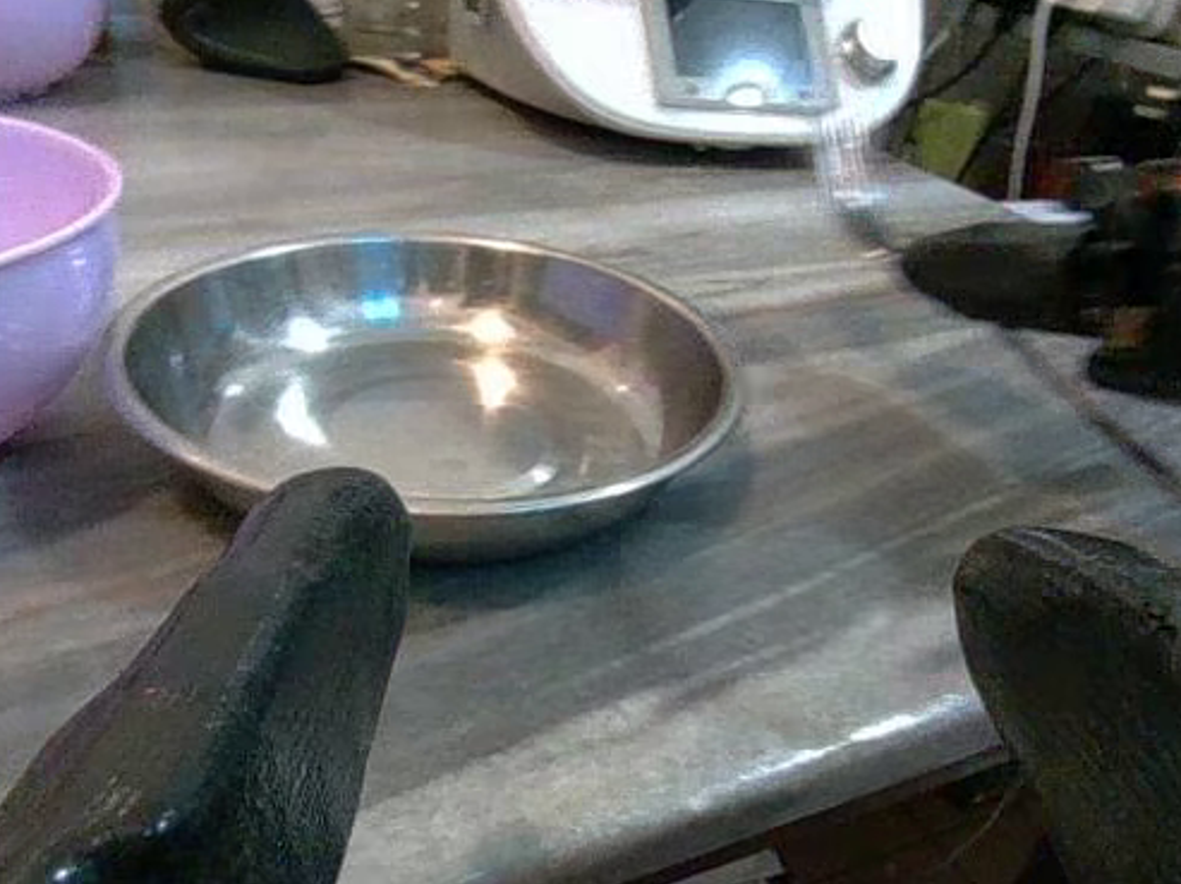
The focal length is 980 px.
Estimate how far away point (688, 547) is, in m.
0.246
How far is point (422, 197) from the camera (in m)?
0.455
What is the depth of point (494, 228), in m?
0.430
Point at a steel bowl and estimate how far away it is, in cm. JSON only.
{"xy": [528, 386], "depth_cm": 29.3}
